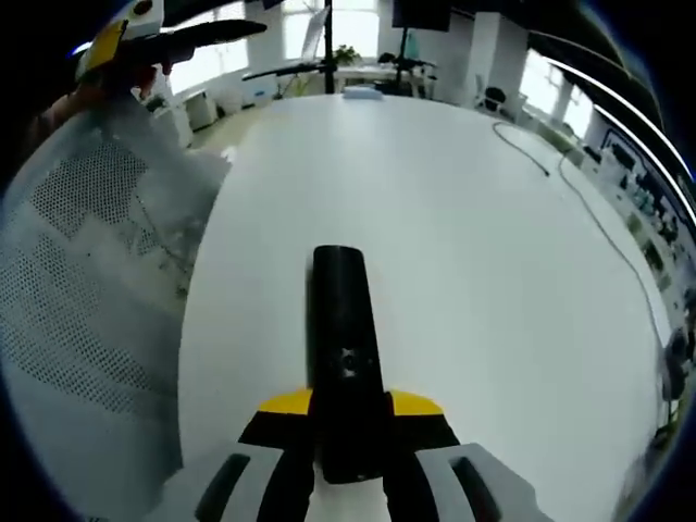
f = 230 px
The white table seen at [479, 261] is more remote from the camera than the surface at [351, 282] by 0.043 m.
The estimated depth of the black remote seen at [344, 353] from the camera is 0.115 m.
Between the surface at [238, 375] and the black remote seen at [344, 353], the distance is 0.072 m.
